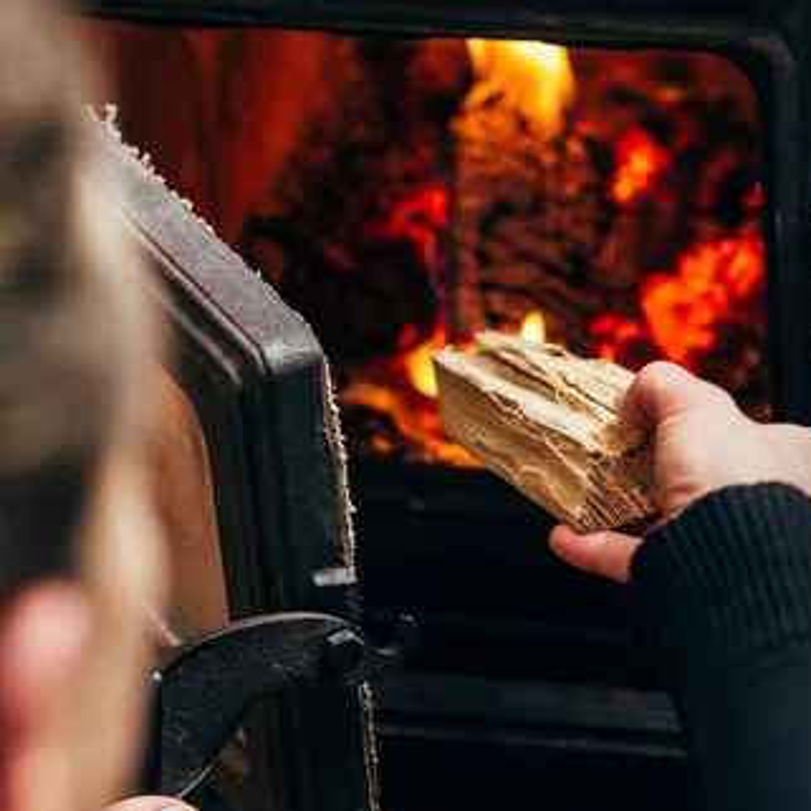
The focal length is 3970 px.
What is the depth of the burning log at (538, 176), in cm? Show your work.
Edges: (544, 43), (544, 336)
Physical size ~ 21.2 cm
Size in pixels = 336 - 43 = 293 px
Distance = focal length * physical size / size in pixels = 3970 * 21.2 / 293 = 287.2 cm
